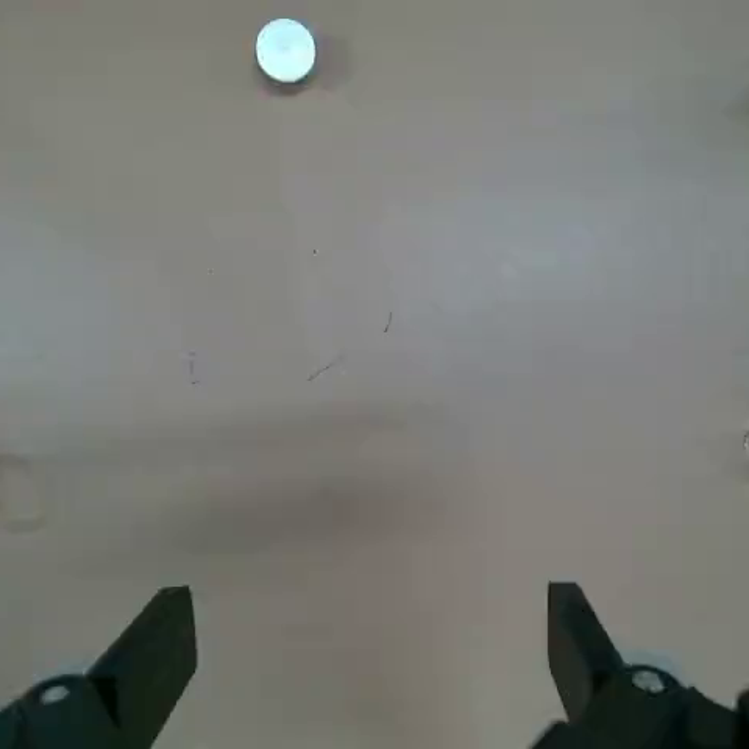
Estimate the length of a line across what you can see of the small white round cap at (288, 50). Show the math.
True size ≈ 5.1 cm
Edge pixels: (256, 50), (314, 50)
Size in the image = 314 - 256 = 58 px
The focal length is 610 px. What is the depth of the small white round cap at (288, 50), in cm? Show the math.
Depth = focal length × true size / size in the image = 610 × 5.1 / 58 = 53.6 cm
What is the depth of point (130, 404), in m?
0.599
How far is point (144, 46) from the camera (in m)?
0.565
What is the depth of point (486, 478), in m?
0.599
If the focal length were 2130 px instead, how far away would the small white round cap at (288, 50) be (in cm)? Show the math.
Depth = focal length × true size / size in the image = 2130 × 5.1 / 58 = 187.3 cm
